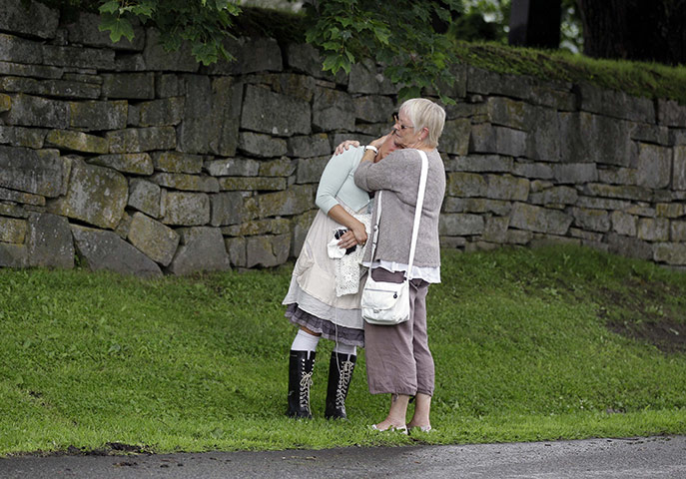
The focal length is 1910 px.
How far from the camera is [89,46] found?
15.1 m

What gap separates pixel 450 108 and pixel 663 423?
8.33 metres

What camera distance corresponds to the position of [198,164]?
16516 mm

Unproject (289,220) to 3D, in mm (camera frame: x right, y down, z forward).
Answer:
(-509, -184, 18031)

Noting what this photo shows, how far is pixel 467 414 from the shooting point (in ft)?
41.7

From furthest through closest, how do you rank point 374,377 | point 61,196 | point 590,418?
point 61,196, point 590,418, point 374,377

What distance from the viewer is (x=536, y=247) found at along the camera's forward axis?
843 inches

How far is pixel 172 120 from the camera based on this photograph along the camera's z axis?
635 inches

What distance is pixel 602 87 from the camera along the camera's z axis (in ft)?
73.0

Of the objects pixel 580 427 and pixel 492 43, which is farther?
pixel 492 43

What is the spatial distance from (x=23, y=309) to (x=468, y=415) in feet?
10.7

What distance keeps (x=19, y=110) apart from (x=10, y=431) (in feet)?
18.0

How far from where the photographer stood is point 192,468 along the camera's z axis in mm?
8508

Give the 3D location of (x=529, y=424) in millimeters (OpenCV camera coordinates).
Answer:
(1147, 1138, 11727)

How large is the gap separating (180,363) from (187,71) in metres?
4.10

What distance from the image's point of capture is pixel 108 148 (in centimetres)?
1548

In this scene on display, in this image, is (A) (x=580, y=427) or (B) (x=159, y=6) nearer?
(A) (x=580, y=427)

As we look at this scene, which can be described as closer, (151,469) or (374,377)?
(151,469)

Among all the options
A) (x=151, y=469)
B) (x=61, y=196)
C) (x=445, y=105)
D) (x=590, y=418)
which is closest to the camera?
(x=151, y=469)

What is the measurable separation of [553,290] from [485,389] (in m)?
5.74

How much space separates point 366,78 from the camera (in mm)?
18797

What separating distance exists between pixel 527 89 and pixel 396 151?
35.7ft

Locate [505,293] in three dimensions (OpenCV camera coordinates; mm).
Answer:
(1604, 536, 18812)
